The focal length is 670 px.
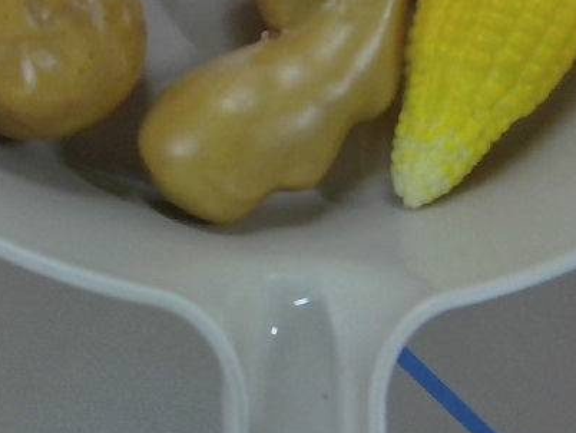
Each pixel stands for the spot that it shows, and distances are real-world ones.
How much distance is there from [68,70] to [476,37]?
0.09m

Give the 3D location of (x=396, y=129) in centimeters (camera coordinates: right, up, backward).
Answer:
(2.6, 2.1, -16.0)

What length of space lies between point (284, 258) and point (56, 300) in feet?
0.85

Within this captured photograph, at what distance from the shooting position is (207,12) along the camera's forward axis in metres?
0.19

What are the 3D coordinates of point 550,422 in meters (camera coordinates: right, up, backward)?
(0.155, -0.121, -0.413)

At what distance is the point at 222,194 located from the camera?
0.15 m

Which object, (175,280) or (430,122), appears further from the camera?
(430,122)

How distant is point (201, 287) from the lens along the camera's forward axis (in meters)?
0.13

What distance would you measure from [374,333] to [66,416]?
0.30 metres

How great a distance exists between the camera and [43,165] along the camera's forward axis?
0.15m

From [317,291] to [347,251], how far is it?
15mm

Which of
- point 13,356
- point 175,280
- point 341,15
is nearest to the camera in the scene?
point 175,280

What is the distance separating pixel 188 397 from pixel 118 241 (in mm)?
269

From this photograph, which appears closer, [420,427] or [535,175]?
[535,175]

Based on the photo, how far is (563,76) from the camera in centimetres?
16.8

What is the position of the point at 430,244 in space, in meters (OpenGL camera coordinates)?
(0.030, -0.006, -0.142)

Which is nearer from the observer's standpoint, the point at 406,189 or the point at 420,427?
the point at 406,189

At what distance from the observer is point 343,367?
125 millimetres

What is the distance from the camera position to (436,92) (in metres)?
0.15

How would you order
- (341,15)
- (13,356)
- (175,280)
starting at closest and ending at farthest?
(175,280), (341,15), (13,356)

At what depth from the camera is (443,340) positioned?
39.7cm

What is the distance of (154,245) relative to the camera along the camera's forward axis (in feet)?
0.44

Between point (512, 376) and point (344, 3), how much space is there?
1.043 ft
